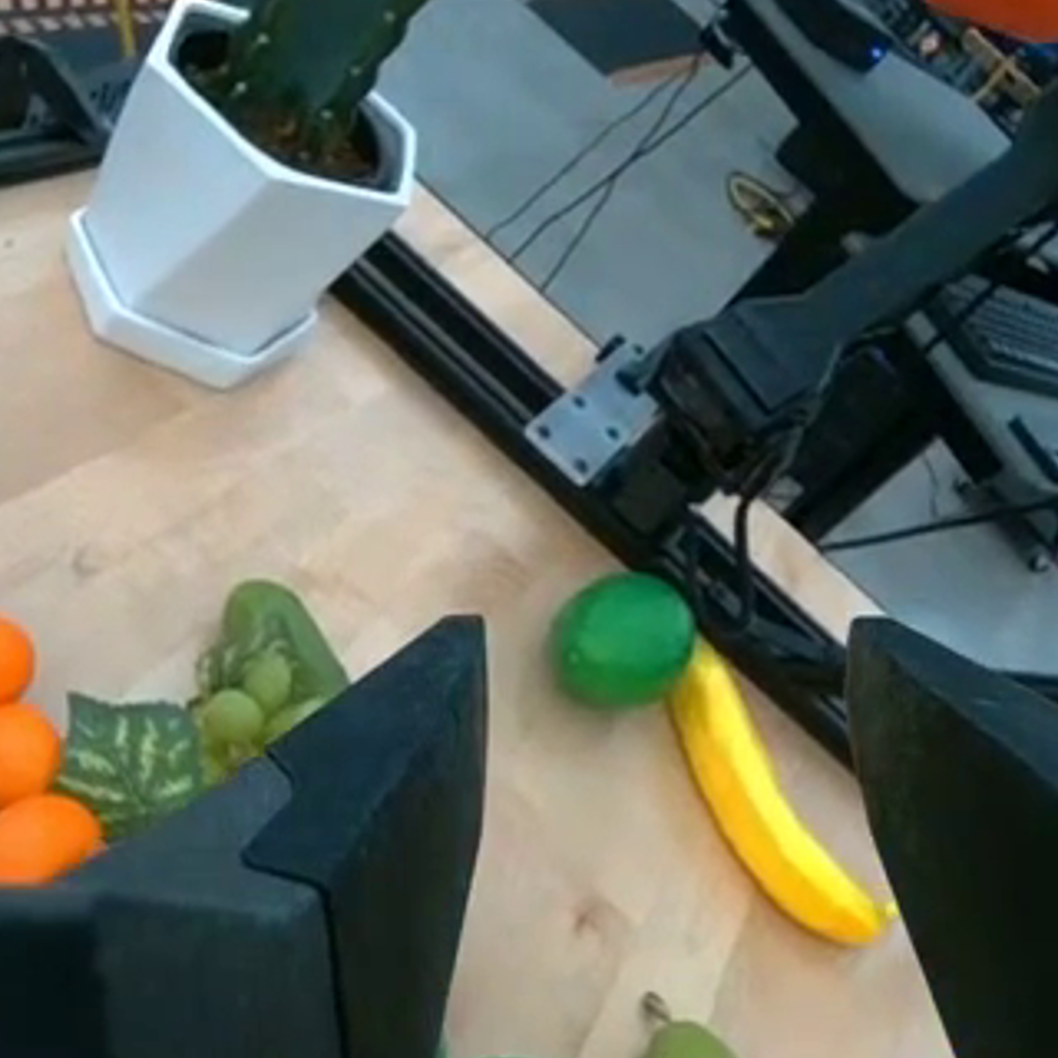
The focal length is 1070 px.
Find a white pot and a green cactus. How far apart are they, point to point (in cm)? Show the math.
White pot: pixel (219, 236), depth ≈ 47.8 cm
Green cactus: pixel (325, 71), depth ≈ 47.0 cm
Gap across the image ≈ 8.6 cm
Depth gap = 47.8 - 47.0 = 0.8 cm
Straight-line distance = √(gap across the image² + depth gap²) = √(8.6² + 0.8²) = 8.6 cm
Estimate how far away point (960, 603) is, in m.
2.773
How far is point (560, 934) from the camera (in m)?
0.464
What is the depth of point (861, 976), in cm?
54.8
